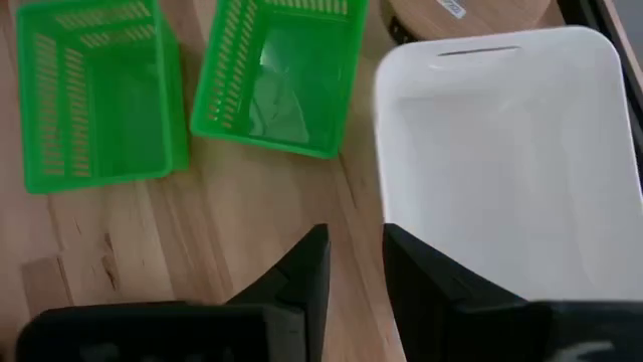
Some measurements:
Horizontal move in the image needed to bring the white plastic tray at (x=509, y=177) to the green basket at (x=101, y=96): left.
The white plastic tray at (x=509, y=177) is the target; the vertical direction the green basket at (x=101, y=96) needs to travel in the image is down.
